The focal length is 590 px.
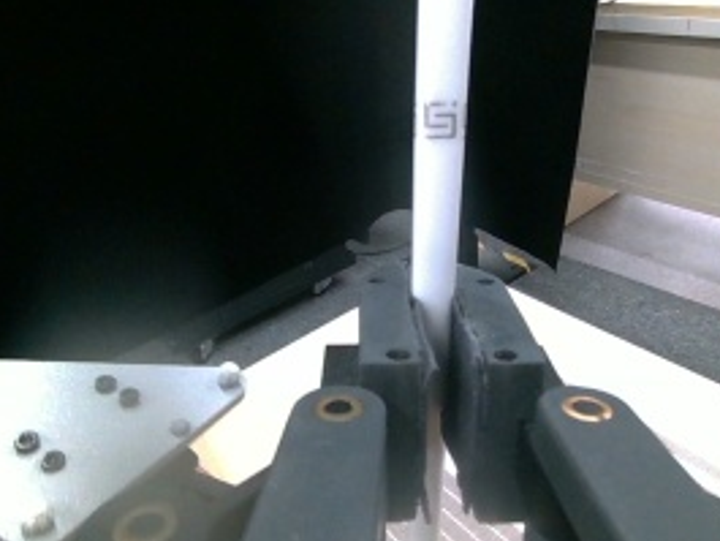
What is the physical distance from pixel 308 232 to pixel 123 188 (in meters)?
0.525

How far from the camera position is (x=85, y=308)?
1321 millimetres

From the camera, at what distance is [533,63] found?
1324 mm

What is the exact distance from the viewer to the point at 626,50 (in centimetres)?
147.3

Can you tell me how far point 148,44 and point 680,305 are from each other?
145.3 centimetres

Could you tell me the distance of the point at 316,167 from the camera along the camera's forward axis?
156.9 cm

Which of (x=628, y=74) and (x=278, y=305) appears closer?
(x=628, y=74)

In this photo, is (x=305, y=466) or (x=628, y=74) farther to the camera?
(x=628, y=74)

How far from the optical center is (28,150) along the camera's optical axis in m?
1.128

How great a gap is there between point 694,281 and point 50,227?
1.653 metres

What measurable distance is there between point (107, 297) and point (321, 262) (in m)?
0.627

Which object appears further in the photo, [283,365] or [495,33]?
[495,33]

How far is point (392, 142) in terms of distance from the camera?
1.683 metres

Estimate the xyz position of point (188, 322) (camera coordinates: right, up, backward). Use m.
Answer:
(-0.431, -0.131, -1.501)

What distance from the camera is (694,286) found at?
163.7 centimetres

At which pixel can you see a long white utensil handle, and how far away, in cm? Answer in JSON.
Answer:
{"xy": [441, 115], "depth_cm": 8.5}

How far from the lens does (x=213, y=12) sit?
4.083 ft

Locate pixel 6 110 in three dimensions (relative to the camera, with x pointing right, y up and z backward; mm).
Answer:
(-638, 290, -1079)
